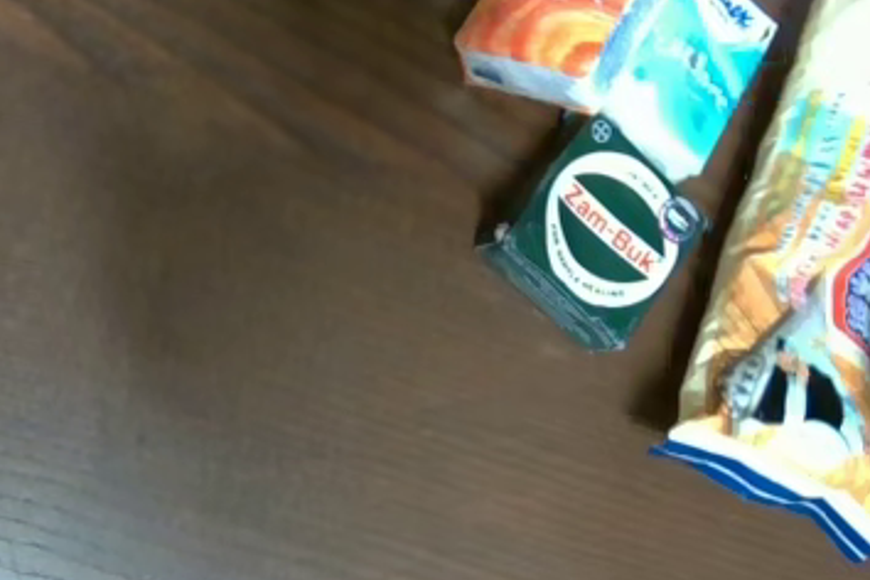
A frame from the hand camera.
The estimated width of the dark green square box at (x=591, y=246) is 6 cm.
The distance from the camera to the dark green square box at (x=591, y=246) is 28 cm.
